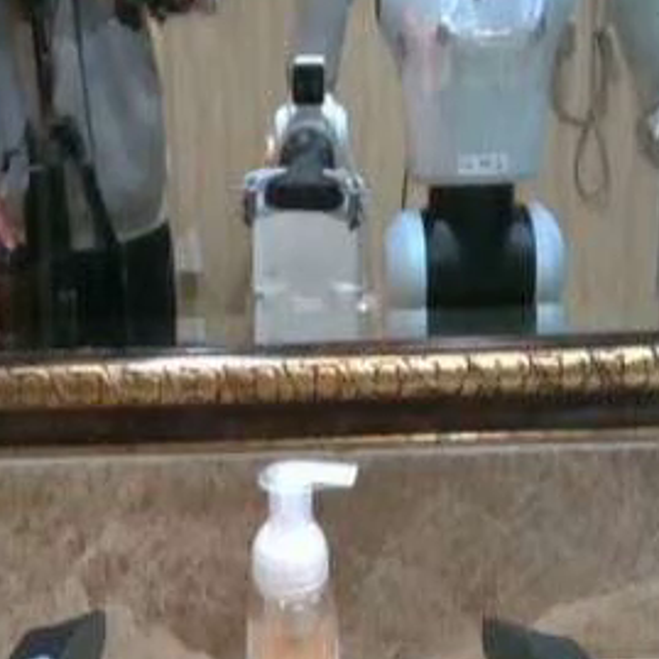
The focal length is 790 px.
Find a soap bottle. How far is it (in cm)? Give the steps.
Position in the image: (290, 635)
Opposite edges: (252, 591), (330, 597)
Size in pixels = sqrt((330 - 252)**2 + (597 - 591)**2) = 78 px
True size ~ 4.2 cm
Depth = focal length * true size / size in pixels = 790 * 4.2 / 78 = 42.5 cm
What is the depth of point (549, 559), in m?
0.529
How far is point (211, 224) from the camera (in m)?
2.854
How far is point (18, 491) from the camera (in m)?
0.545
